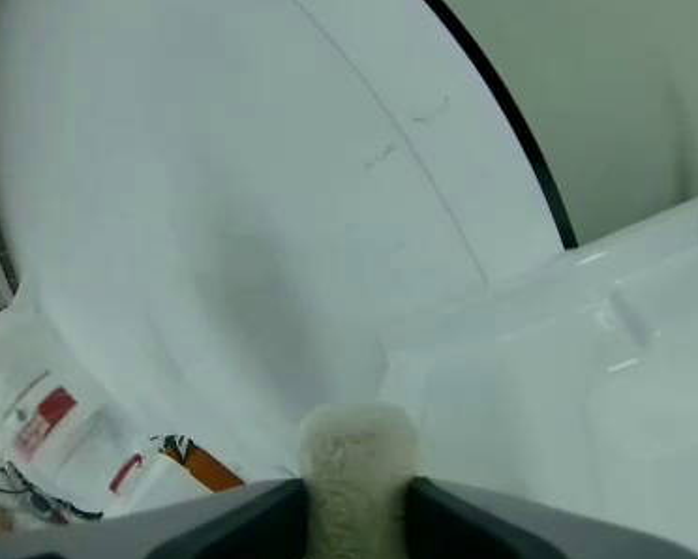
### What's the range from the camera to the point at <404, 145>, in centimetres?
Seen from the camera, the point at <404, 145> lies at a depth of 28.6 cm.

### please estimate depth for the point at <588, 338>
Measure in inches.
Looking through the camera, the point at <588, 338> is about 8.0 in away.

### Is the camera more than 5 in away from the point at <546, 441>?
yep

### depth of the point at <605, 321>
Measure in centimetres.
From the lens, the point at <605, 321> is about 20.3 cm away.

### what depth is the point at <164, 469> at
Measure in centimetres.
The point at <164, 469> lies at roughly 45.5 cm from the camera.

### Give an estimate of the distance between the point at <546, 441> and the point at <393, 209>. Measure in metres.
The segment joining the point at <546, 441> and the point at <393, 209> has a length of 0.270 m.

